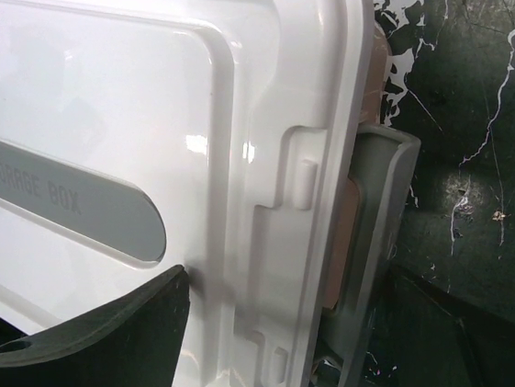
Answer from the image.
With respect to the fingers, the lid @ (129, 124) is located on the left.
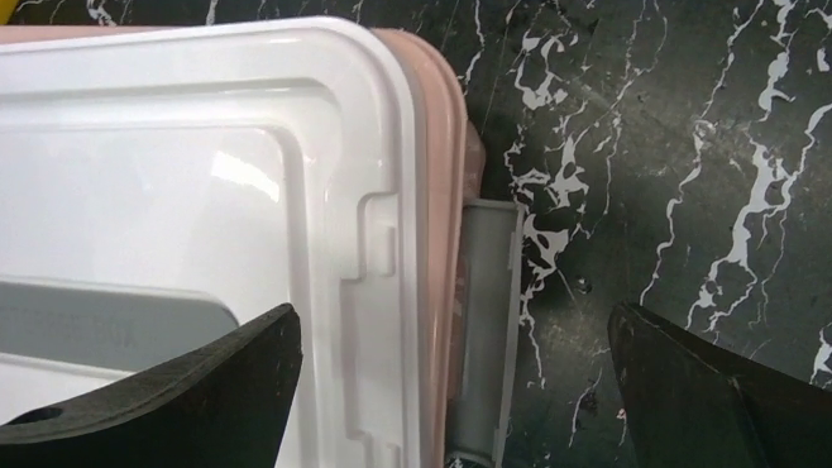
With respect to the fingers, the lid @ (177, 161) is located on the left.
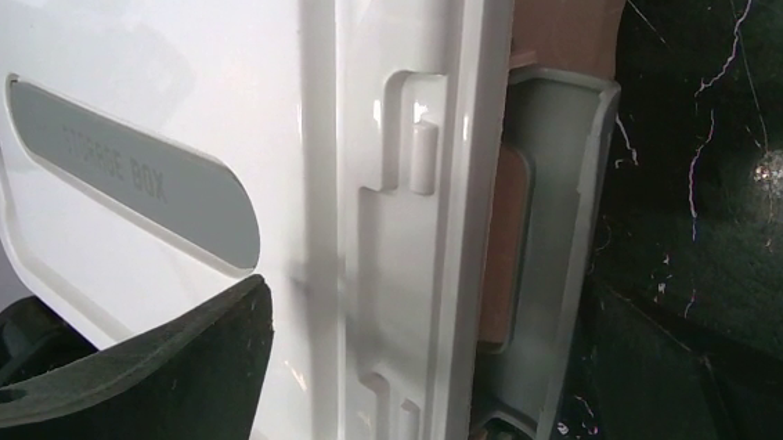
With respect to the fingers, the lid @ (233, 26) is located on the left.
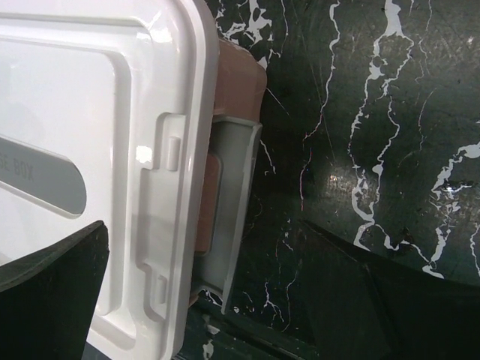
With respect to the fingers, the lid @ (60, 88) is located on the left.
